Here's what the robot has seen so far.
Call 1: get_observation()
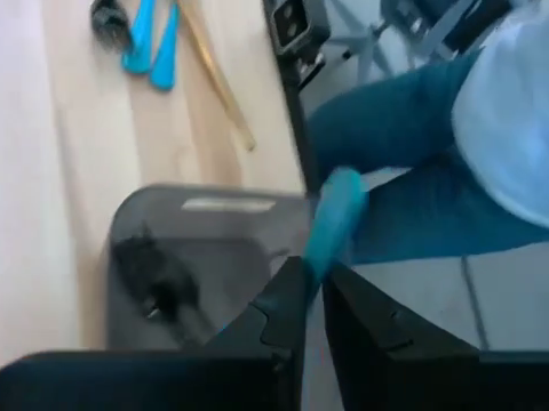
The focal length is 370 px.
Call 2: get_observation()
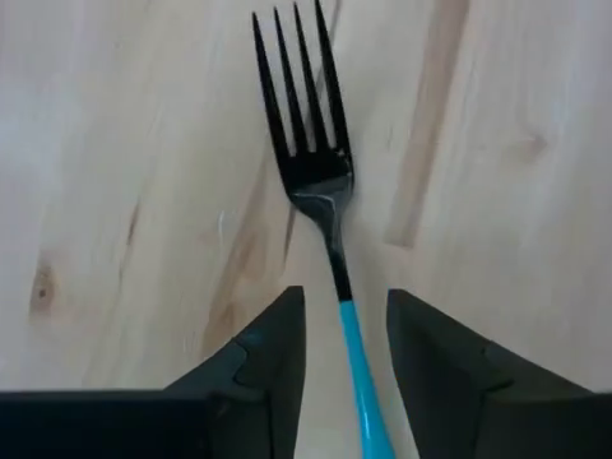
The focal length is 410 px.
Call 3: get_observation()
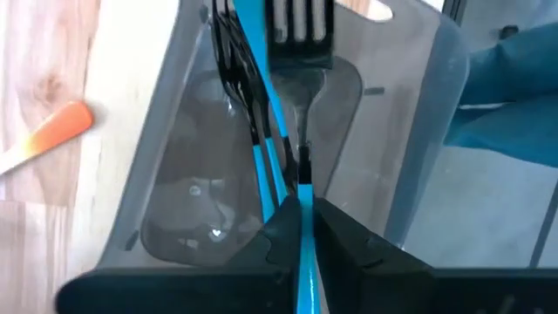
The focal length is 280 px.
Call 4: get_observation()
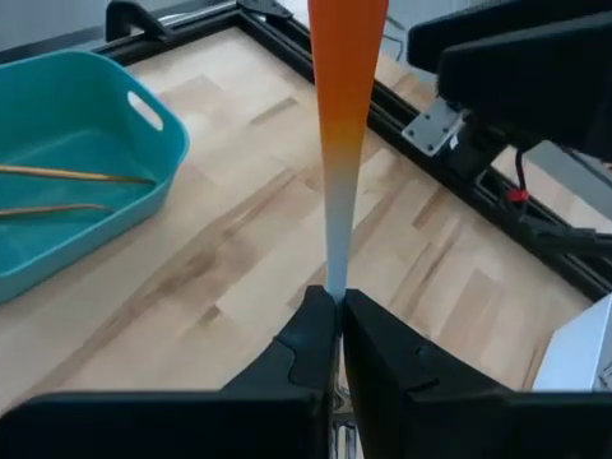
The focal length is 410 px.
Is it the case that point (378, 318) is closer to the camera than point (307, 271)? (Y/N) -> Y
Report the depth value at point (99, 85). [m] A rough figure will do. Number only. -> 0.37
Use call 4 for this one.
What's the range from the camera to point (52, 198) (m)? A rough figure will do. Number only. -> 0.35
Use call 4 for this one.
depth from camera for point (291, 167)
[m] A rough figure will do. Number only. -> 0.46
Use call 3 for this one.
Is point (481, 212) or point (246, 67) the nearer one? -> point (246, 67)
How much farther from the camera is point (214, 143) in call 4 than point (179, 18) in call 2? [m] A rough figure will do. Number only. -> 0.30
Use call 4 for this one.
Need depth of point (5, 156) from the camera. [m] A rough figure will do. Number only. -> 0.35
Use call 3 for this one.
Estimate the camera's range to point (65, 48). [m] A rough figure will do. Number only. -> 0.16
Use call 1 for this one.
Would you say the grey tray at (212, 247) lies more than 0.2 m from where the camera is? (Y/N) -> Y
